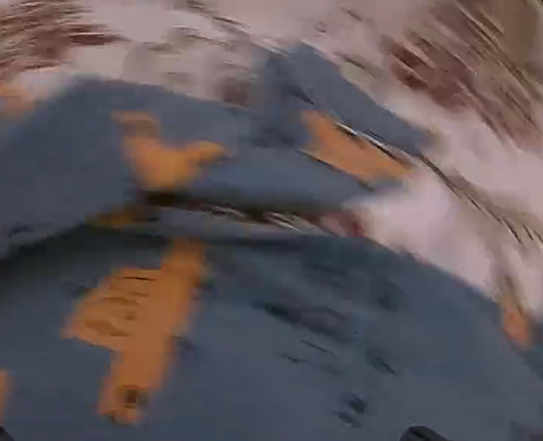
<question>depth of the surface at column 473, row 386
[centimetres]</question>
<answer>Estimated at 22.2 centimetres.</answer>
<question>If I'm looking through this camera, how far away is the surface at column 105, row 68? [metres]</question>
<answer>0.382 metres from the camera.</answer>
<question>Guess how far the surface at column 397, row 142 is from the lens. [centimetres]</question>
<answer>I'd say 35.9 centimetres.</answer>
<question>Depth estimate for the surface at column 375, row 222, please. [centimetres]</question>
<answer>Looks like 28.2 centimetres.</answer>
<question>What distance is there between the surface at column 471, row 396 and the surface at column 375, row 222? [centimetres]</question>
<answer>It comes to 9.8 centimetres.</answer>
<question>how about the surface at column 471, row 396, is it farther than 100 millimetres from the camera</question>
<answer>yes</answer>
